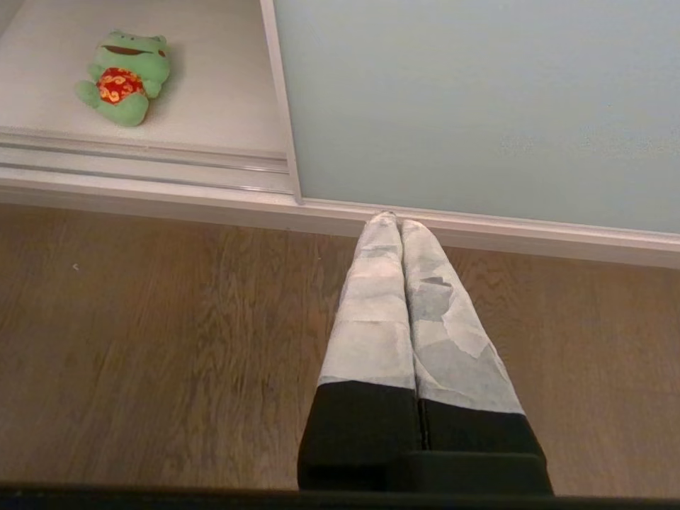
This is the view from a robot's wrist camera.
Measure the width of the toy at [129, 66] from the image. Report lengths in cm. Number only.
11.5
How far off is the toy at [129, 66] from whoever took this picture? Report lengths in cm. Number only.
73.7
